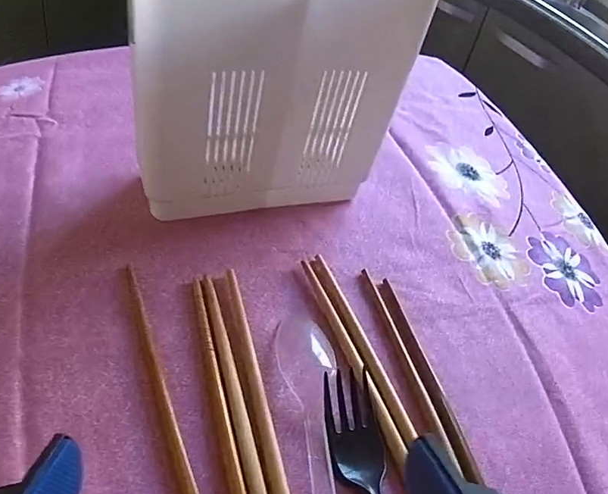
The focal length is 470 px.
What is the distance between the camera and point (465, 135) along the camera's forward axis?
0.398m

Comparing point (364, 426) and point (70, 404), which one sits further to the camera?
point (364, 426)

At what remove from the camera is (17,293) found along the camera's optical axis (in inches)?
7.98

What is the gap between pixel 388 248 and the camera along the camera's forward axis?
27.6cm

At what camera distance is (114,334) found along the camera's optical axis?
7.91 inches

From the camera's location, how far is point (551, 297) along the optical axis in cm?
28.4

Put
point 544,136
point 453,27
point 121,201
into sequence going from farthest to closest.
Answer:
point 453,27
point 544,136
point 121,201

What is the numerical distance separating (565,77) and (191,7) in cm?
67.4

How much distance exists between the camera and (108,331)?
20.2 cm

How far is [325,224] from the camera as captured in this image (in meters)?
0.278

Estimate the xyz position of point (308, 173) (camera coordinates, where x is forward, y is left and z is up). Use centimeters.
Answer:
(26.2, -0.3, 4.1)

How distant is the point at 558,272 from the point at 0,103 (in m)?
0.450

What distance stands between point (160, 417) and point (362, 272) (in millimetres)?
132

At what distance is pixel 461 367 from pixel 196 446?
14.1 cm

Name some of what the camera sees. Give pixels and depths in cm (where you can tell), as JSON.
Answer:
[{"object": "clear spoon", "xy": [311, 354]}, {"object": "black fork", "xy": [368, 491], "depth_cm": 17.5}, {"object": "white utensil holder", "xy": [277, 74], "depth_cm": 20.2}]

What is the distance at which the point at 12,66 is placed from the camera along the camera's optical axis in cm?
35.4

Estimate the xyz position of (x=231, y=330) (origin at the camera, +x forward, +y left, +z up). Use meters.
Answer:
(0.216, 0.034, -0.039)

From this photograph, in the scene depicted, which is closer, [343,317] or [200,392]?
[200,392]
